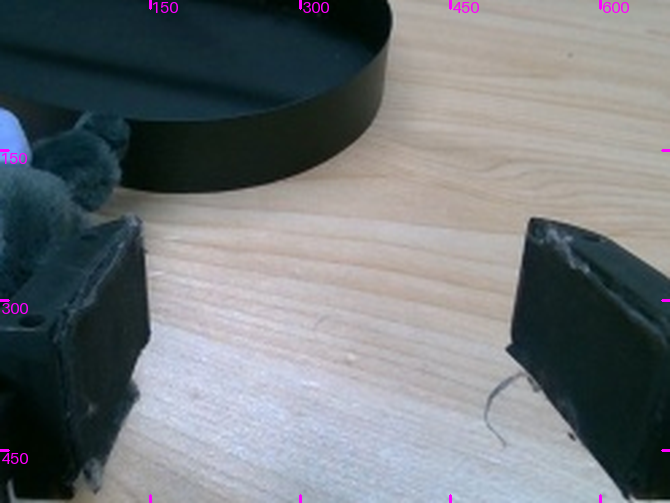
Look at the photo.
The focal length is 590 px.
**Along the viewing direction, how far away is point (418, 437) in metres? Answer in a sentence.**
In this image, the depth of point (418, 437) is roughly 0.141m.

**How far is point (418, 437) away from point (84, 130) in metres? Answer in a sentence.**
Taking depth into account, point (418, 437) and point (84, 130) are 0.123m apart.

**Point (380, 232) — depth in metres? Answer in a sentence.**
The z-distance from the camera to point (380, 232) is 0.189m.

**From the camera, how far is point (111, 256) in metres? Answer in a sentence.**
The distance from the camera to point (111, 256) comes out to 0.083m.

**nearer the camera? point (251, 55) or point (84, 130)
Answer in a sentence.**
Of point (251, 55) and point (84, 130), the lower depth value goes to point (84, 130).

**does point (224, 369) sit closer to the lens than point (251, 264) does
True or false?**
true

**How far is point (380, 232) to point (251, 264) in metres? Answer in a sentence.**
As the crow flies, point (380, 232) to point (251, 264) is 0.043m.

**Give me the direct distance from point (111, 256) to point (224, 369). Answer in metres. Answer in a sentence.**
Taking depth into account, point (111, 256) and point (224, 369) are 0.074m apart.

